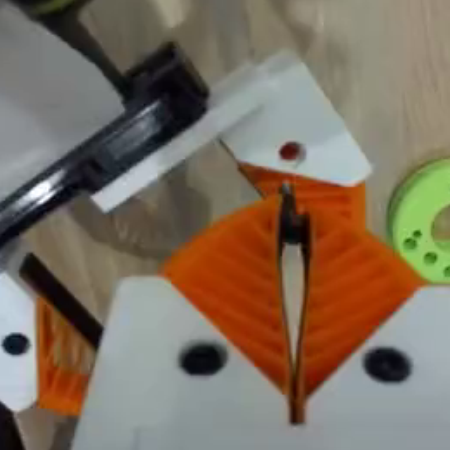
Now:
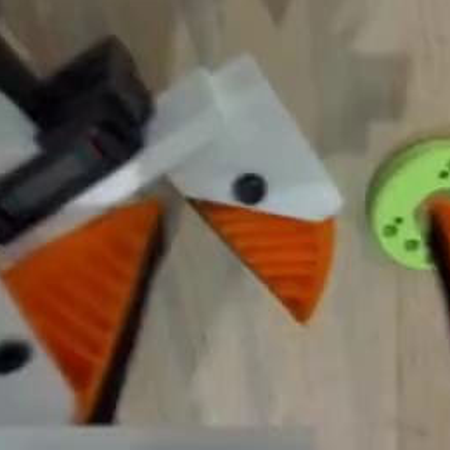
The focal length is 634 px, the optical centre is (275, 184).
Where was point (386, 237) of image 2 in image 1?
[407, 250]
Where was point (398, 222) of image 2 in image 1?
[417, 235]
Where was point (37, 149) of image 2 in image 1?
[124, 110]
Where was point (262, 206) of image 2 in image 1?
[302, 170]
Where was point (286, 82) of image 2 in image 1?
hidden
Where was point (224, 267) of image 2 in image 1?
hidden
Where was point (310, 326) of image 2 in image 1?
hidden
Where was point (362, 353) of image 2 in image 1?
hidden
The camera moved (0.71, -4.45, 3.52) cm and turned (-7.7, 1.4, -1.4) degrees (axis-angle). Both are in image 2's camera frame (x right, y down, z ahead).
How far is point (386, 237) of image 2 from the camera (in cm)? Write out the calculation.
Same point in image 1: (407, 250)
Lens distortion: small
With the camera's turn undone = (407, 250) rotated by (7.7, -1.4, 1.4) degrees = (390, 167)
Parallax in y = 167 - 237 = -70 px
Pixels from centre = 167 - 184 = -17 px
Depth = (focal length × move down - pixels from centre × move ahead) / parallax = (634 × (-4.45) - (-17) × 3.52) / (-70) = (-2821.3 - (-59.84)) / (-70) = -2761.46 / (-70) = 39.4 cm
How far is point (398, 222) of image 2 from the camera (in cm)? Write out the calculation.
Same point in image 1: (417, 235)
Lens distortion: small
With the camera's turn undone = (417, 235) rotated by (7.7, -1.4, 1.4) degrees = (400, 153)
Parallax in y = 153 - 222 = -69 px
Pixels from centre = 153 - 184 = -31 px
Depth = (focal length × move down - pixels from centre × move ahead) / parallax = (634 × (-4.45) - (-31) × 3.52) / (-69) = (-2821.3 - (-109.12)) / (-69) = -2712.18 / (-69) = 39.3 cm
